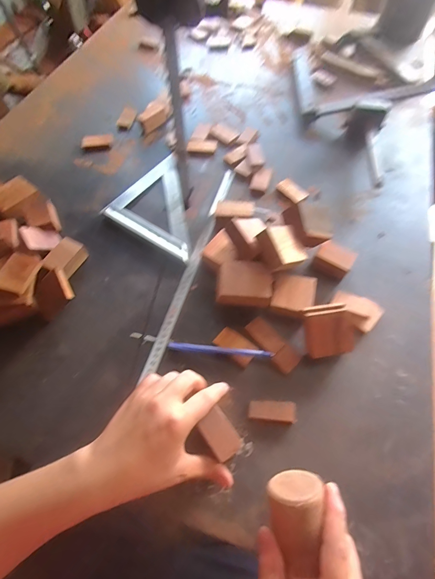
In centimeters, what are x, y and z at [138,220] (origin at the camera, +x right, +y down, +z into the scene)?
(-13.3, -11.6, 53.0)

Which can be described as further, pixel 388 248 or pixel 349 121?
pixel 349 121

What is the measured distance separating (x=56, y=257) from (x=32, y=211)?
10.5 cm

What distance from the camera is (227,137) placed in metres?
0.639

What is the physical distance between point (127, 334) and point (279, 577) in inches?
12.22

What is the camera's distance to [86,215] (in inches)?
21.46

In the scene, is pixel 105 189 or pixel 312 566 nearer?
pixel 312 566

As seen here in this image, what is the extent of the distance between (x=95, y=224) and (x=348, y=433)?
491 mm

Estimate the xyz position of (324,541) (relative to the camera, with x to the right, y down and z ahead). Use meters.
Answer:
(0.086, 0.204, 0.257)

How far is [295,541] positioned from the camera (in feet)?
0.856

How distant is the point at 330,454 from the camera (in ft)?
1.224

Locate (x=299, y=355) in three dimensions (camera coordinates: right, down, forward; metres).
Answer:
(0.109, 0.088, 0.421)

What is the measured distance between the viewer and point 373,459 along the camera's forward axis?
36.6 centimetres

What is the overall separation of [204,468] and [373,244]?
0.423m

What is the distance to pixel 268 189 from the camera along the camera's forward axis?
578mm

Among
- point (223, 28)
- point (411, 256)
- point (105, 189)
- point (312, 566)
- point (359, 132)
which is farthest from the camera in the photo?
point (223, 28)

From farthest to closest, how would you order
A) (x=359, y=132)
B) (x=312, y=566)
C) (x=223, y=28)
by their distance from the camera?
(x=223, y=28)
(x=359, y=132)
(x=312, y=566)

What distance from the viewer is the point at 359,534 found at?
1.095 feet

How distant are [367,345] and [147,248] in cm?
35.4

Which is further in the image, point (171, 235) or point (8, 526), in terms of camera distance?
point (171, 235)

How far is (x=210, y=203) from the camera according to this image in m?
0.557

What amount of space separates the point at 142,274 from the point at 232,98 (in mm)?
494

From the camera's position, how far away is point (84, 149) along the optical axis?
61.8 centimetres
